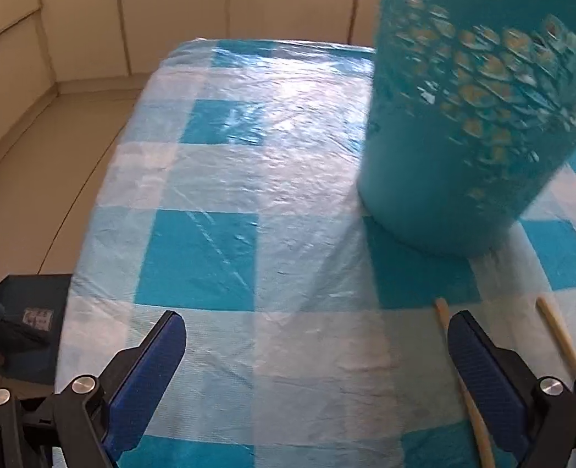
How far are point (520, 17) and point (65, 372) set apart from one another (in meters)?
0.206

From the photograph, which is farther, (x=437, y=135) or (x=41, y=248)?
(x=41, y=248)

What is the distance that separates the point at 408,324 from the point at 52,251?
0.778m

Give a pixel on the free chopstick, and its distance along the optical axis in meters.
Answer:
[442, 312], 0.142 meters

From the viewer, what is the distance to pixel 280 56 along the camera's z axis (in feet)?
0.947

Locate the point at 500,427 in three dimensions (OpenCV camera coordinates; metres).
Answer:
(0.054, 0.051, 0.064)

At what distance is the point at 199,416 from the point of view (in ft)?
0.363

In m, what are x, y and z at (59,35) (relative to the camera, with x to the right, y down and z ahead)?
(-0.830, -0.680, 0.837)

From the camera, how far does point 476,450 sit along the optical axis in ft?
0.330

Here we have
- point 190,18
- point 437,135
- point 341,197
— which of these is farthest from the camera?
point 190,18

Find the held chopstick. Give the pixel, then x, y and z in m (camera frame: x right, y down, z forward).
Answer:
(559,331), at (0.142, 0.054, 0.131)

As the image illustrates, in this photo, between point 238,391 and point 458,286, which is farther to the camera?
point 458,286

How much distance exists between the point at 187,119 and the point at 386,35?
15.3 cm

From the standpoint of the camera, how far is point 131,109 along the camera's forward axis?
3.206ft

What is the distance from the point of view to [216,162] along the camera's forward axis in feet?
0.643

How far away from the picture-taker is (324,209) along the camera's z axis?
0.179 meters

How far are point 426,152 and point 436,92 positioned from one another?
2.7cm

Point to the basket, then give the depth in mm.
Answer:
(482, 111), 94 mm

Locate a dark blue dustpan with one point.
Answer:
(26,325)

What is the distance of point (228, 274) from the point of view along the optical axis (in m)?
0.151

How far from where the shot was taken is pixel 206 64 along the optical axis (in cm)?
27.4
